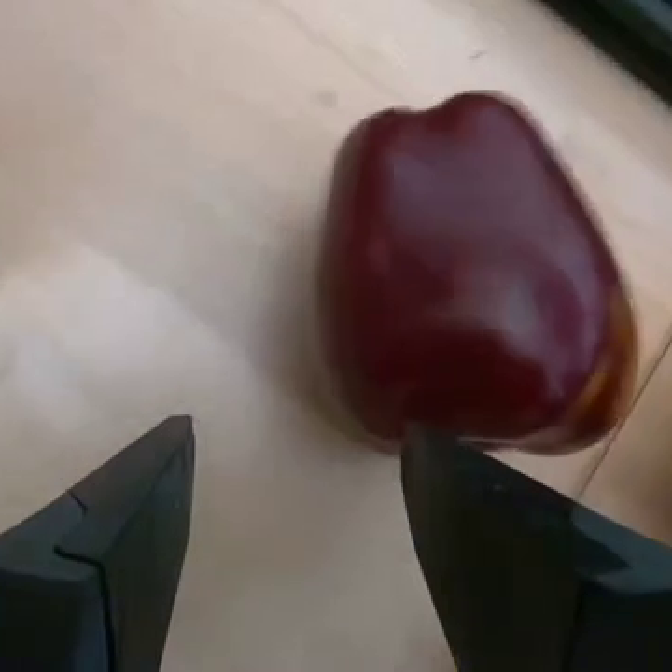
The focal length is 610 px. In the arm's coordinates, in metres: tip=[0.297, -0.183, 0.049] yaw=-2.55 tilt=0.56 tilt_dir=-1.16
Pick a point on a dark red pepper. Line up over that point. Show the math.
Dark red pepper: pixel (469, 264)
Going straight down, the gripper lands at: (266, 445)
Offset right in the picture ≈ 0.035 m
Offset up in the picture ≈ 0.036 m
Picture right, in the arm's axes = (cos(yaw), sin(yaw)) = (cos(-2.55), sin(-2.55)) = (-0.830, -0.558)
Picture up, in the arm's axes = (-sin(yaw), cos(yaw)) = (0.558, -0.830)
Move = offset right × picture right + offset up × picture up = 0.035 × (-0.830, -0.558) + 0.036 × (0.558, -0.830) = (-0.009, -0.049) m
New position = tip + move = (0.297, -0.183) + (-0.009, -0.049) = (0.288, -0.232) m
Length of the move = √((-0.009)² + (-0.049)²) = 0.050 m
Lined up before the move (within 0.02 m)? 0.050 ≥ 0.02, so no
